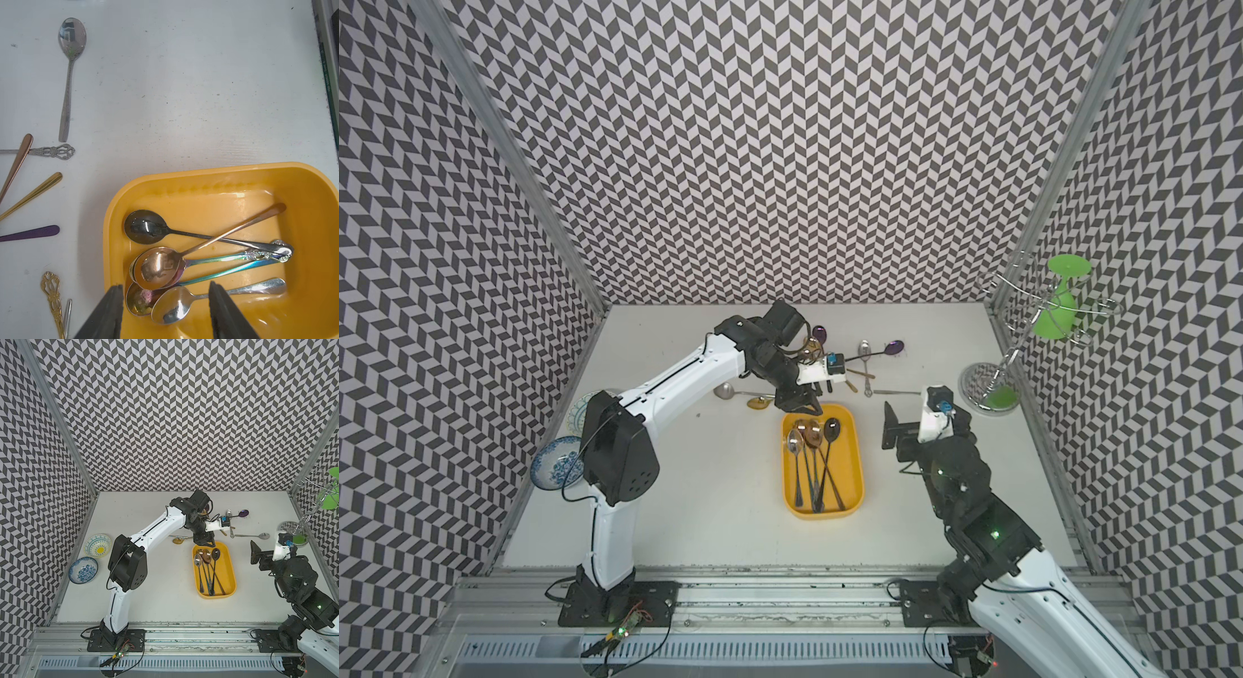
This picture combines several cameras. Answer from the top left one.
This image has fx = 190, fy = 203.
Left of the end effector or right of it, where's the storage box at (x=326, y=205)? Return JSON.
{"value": "right"}

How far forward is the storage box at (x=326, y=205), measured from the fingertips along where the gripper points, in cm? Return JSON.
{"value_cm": 11.2}

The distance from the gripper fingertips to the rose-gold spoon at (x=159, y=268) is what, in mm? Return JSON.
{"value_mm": 121}

